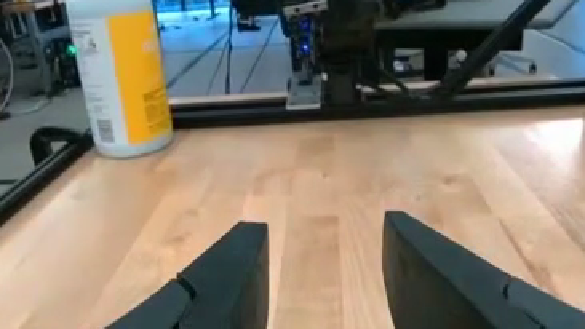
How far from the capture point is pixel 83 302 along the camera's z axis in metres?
0.40

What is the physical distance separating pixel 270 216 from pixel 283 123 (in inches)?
10.83

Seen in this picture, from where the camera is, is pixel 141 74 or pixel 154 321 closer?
pixel 154 321

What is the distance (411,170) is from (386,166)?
2.9 cm

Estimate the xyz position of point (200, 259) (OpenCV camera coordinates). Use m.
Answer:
(-0.015, 0.015, 0.082)

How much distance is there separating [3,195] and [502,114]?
2.101ft

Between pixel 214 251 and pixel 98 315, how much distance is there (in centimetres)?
34.2

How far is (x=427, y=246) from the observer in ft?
0.29

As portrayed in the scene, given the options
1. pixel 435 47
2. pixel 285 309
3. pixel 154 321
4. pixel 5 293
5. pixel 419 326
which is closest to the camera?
pixel 154 321

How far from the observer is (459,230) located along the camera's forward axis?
1.494 ft

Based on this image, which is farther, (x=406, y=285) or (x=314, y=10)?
(x=314, y=10)

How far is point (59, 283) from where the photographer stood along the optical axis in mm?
428

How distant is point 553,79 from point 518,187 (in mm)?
357

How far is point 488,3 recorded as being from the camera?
118.0 centimetres

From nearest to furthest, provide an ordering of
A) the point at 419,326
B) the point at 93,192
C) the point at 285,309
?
1. the point at 419,326
2. the point at 285,309
3. the point at 93,192

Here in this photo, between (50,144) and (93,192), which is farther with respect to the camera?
(50,144)

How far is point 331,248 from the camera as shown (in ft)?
1.46

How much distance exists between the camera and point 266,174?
1.963 feet

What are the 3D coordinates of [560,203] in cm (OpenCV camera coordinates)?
(24.4, 3.5, 48.2)

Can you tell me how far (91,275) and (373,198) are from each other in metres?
0.27

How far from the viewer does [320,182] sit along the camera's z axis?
1.864 ft

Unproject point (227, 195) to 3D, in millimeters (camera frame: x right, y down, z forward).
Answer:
(-70, 33, 557)

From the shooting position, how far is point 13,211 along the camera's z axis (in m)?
0.56
